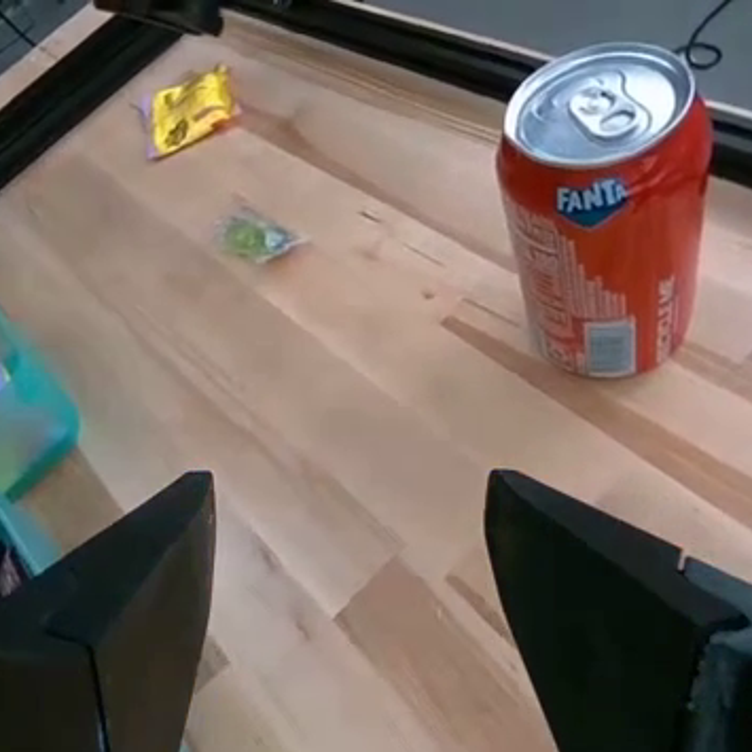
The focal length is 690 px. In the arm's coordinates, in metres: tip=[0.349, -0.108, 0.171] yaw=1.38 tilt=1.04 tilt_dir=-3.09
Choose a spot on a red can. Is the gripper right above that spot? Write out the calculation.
Red can: at (604, 151)
Going straight down, the gripper lands at: (517, 710)
Offset right in the image ≈ 0.066 m
Offset up in the image ≈ 0.127 m
Image right, in the arm's axes = (cos(yaw), sin(yaw)) = (cos(1.38), sin(1.38)) = (0.190, 0.982)
Image up, in the arm's axes = (-sin(yaw), cos(yaw)) = (-0.982, 0.190)
Move = offset right · image right + offset up · image up = 0.066 · (0.190, 0.982) + 0.127 · (-0.982, 0.190) = (-0.112, 0.089) m
New position = tip + move = (0.349, -0.108) + (-0.112, 0.089) = (0.237, -0.019) m
Length of the move = √((-0.112)² + 0.089²) = 0.143 m
Lined up (within 0.02 m)? 0.143 ≥ 0.02, so no
